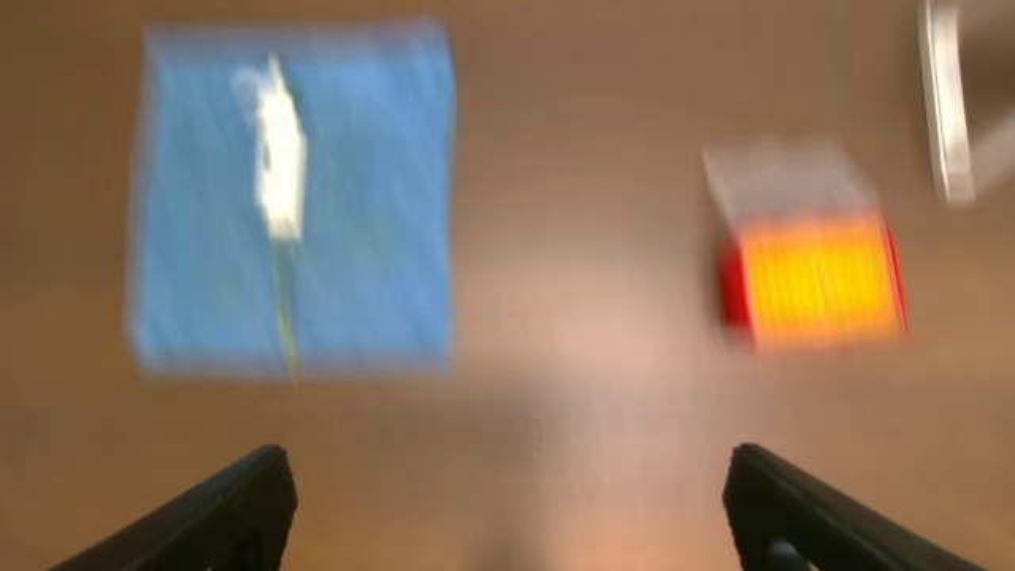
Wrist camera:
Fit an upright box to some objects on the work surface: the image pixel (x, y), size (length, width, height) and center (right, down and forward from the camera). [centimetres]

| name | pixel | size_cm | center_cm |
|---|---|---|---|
| red and orange box | [814, 281] | [16.9, 12.0, 5.3] | [27.8, -0.7, 46.3] |

